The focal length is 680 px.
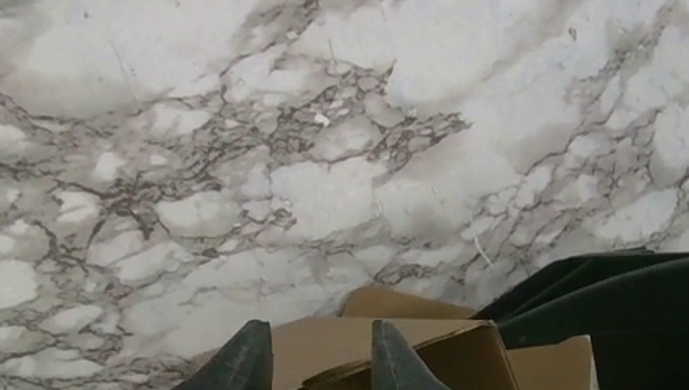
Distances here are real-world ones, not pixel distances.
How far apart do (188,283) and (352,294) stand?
0.083m

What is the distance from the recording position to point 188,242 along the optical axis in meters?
0.329

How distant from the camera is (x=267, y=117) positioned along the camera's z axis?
0.355 m

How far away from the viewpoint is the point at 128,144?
0.328 m

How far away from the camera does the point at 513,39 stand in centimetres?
42.1

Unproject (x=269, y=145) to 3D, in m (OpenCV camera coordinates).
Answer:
(-0.039, -0.025, 0.353)

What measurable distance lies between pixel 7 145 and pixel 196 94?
90 millimetres

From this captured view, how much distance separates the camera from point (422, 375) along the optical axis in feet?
0.351

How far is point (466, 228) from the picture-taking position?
0.387 metres

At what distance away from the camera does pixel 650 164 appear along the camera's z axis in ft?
1.463

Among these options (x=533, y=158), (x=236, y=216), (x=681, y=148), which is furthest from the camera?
(x=681, y=148)

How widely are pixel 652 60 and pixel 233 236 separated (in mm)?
311

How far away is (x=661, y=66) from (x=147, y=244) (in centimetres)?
35.8

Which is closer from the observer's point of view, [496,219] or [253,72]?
[253,72]

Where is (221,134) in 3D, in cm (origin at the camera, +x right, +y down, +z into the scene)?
(-6.2, -3.0, 34.5)

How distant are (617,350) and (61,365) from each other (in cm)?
23.7

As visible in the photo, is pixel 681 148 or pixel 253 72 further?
pixel 681 148

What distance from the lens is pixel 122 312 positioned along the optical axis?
31.3 centimetres

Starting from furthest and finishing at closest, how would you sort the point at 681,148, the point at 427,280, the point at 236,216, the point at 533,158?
1. the point at 681,148
2. the point at 533,158
3. the point at 427,280
4. the point at 236,216

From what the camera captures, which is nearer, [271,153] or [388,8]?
[271,153]

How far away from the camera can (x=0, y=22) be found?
0.316 m

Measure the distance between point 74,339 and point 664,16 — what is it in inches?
16.77

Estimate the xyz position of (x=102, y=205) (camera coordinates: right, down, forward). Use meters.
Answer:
(-0.113, 0.005, 0.318)
